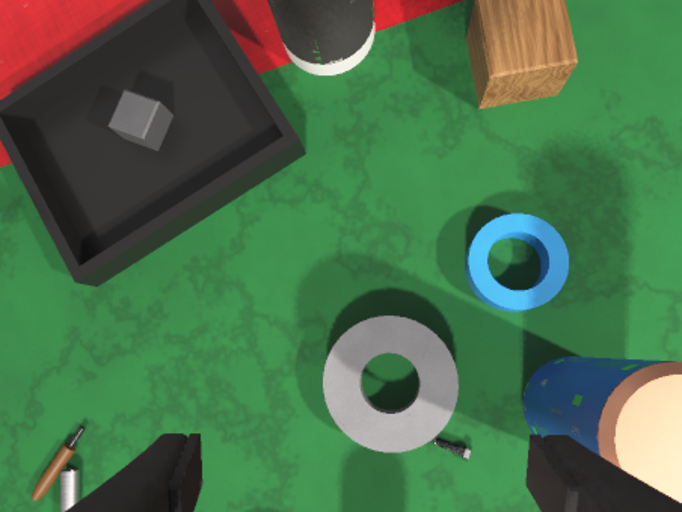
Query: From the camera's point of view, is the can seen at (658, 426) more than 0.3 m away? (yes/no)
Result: No
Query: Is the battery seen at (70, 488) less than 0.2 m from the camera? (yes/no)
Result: No
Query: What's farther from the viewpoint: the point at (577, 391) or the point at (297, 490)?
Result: The point at (297, 490)
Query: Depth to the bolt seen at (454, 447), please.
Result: 0.331 m
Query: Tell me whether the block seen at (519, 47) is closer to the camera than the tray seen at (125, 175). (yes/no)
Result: Yes
